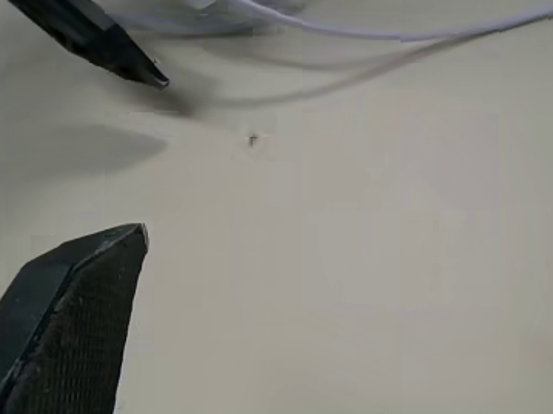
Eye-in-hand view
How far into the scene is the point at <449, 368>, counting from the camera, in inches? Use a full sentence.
The point at <449, 368> sits 7 inches from the camera.

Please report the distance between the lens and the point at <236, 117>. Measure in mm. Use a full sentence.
The point at <236, 117> appears at a camera distance of 270 millimetres.

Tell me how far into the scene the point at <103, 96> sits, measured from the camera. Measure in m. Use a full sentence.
The camera is separated from the point at <103, 96> by 0.30 metres.

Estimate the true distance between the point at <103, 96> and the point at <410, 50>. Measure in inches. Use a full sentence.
The Euclidean distance from the point at <103, 96> to the point at <410, 50> measures 6 inches.

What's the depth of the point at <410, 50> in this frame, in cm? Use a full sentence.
The range from the camera to the point at <410, 50> is 27 centimetres.

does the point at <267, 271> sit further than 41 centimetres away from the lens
no

